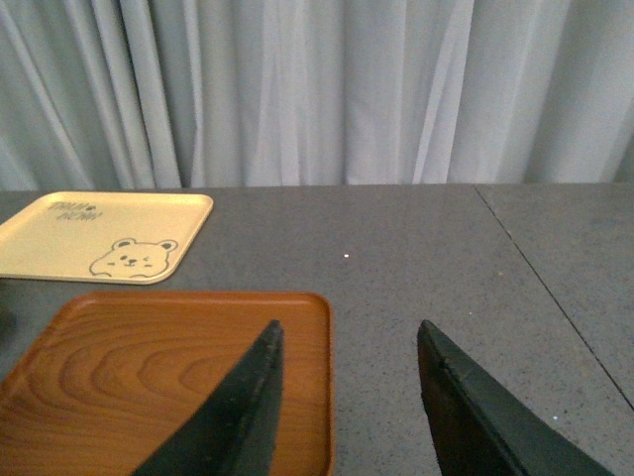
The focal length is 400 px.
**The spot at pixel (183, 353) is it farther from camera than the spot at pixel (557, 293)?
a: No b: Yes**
a

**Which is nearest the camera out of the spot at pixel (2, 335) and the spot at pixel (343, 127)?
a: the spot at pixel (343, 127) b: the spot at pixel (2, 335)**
b

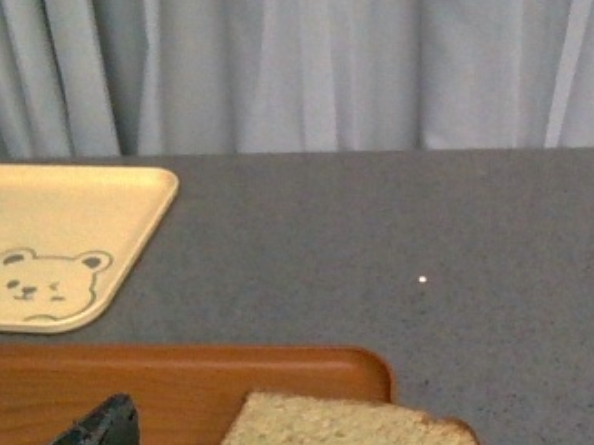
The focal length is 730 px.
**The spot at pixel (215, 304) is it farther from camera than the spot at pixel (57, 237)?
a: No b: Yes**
a

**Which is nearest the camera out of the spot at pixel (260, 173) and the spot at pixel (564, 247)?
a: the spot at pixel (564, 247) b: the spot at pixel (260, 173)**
a

